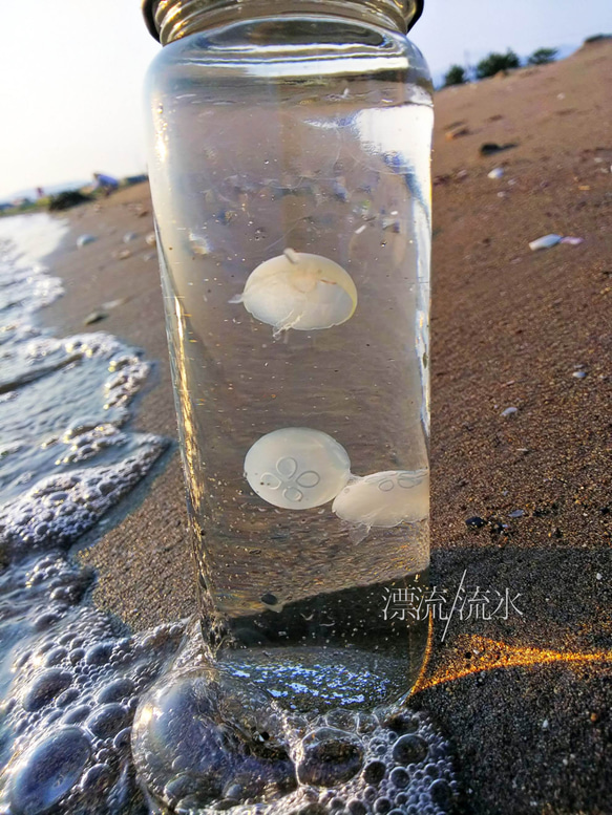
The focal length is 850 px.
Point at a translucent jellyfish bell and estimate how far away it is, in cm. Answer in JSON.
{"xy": [299, 293], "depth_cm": 19.8}
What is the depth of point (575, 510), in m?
0.262
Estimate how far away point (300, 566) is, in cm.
21.7
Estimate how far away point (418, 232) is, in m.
0.203
